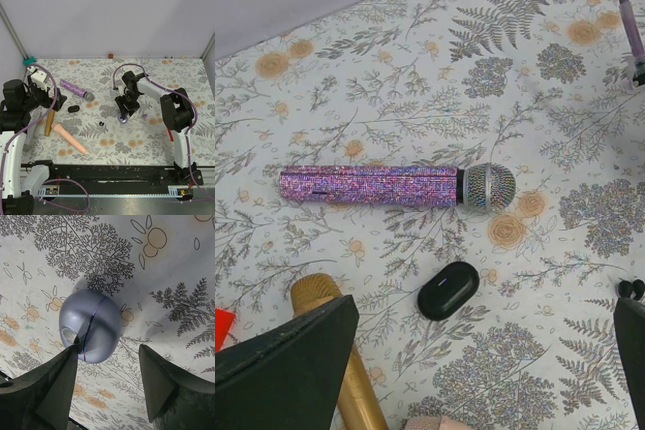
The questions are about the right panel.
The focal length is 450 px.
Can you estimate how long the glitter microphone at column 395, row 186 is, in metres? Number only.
0.236

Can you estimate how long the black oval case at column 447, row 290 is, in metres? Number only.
0.067

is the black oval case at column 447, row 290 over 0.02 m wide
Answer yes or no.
yes

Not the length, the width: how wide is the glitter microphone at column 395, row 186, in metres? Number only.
0.038

